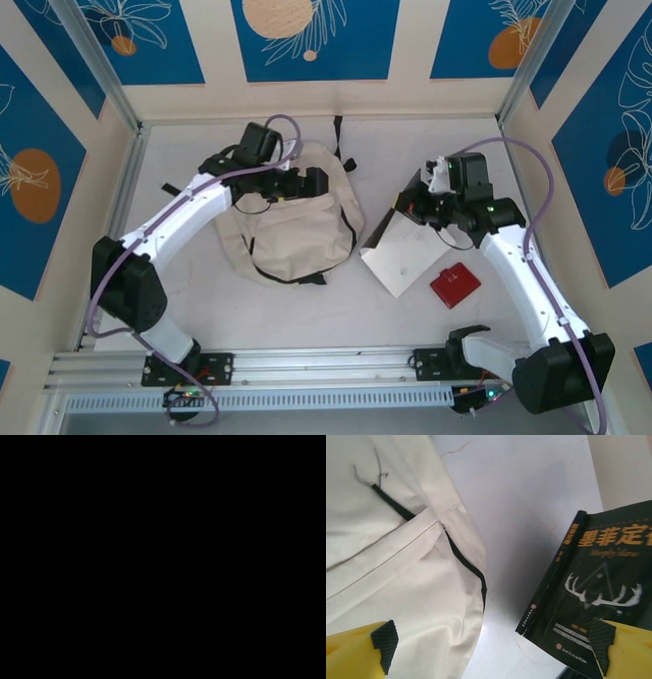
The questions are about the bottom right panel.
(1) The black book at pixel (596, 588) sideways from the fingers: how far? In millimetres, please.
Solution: Right 119mm
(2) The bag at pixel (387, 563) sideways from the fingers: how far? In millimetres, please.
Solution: Left 102mm
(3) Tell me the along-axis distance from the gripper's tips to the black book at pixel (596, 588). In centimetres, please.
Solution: Approximately 12.0cm
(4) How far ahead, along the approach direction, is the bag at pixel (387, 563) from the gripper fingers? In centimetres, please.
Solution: Approximately 10.4cm
